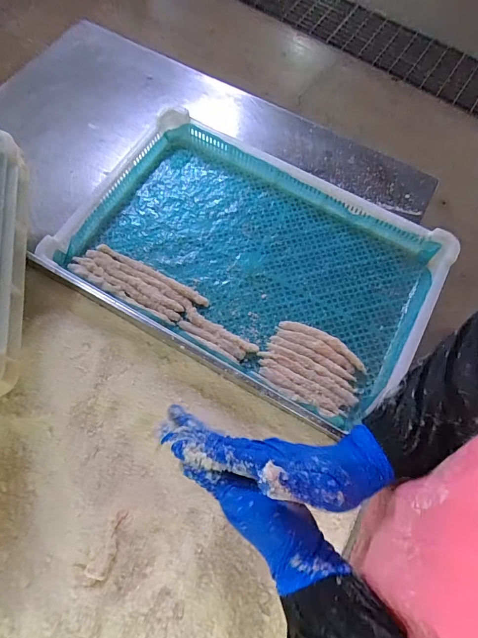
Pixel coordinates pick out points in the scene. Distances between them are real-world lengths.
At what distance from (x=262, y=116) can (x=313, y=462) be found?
2.465 feet

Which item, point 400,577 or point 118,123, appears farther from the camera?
point 118,123

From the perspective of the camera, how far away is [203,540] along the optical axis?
46.5 centimetres

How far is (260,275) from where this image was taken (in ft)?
2.102

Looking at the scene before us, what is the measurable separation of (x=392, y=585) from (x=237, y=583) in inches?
10.13

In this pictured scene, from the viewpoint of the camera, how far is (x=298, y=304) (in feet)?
2.043

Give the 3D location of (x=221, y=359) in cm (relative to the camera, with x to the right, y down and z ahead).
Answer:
(-2.6, 6.1, 55.2)

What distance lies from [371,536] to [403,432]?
10.1 centimetres

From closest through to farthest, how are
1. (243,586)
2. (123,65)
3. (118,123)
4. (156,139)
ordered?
(243,586) → (156,139) → (118,123) → (123,65)

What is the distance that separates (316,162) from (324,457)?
0.631 meters

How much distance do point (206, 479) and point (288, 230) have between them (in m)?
0.487

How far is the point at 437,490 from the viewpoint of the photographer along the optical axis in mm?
262

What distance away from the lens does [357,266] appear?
2.144 ft

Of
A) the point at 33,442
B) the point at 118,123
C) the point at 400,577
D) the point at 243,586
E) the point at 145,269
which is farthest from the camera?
the point at 118,123

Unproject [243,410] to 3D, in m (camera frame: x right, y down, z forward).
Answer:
(0.006, 0.134, 0.536)

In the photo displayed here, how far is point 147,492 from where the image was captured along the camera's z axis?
501mm

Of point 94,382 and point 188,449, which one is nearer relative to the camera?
point 188,449

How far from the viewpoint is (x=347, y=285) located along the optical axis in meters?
0.640

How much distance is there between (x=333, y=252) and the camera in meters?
0.661

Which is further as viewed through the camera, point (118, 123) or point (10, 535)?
point (118, 123)

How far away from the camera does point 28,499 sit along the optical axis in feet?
1.672

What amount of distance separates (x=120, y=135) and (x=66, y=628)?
32.27 inches

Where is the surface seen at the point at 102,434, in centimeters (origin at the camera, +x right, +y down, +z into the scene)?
(-19.9, 16.9, 53.6)
